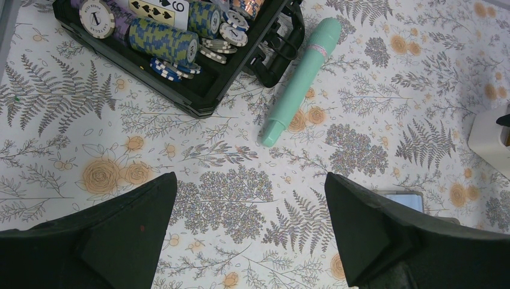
Is the mint-green pen-like tube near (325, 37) to your left, gripper-wise? Return a boolean. Answer: false
Determine the axial distance between the fingertips and the mint-green pen-like tube. Roughly is fine. Answer: 311 mm in the pointing direction.
